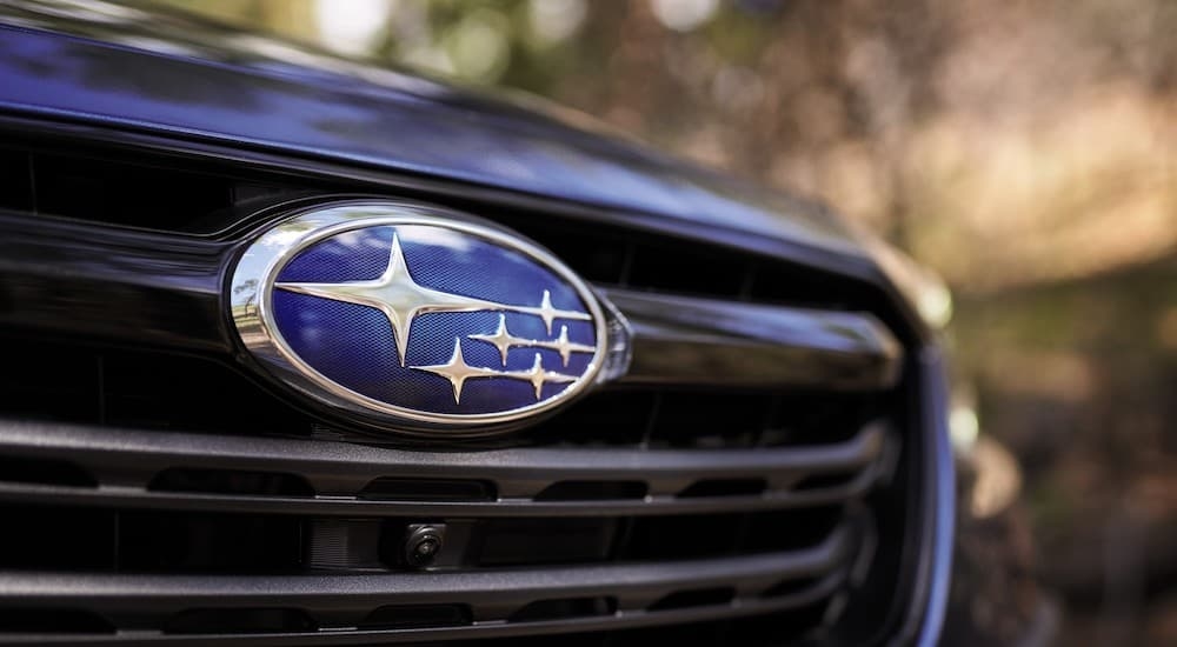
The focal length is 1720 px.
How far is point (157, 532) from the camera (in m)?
0.660
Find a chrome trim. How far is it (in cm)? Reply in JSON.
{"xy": [359, 404], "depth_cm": 67.0}
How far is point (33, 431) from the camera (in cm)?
62.0
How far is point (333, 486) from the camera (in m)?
0.676
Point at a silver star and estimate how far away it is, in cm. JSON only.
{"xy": [394, 295], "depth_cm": 68.1}
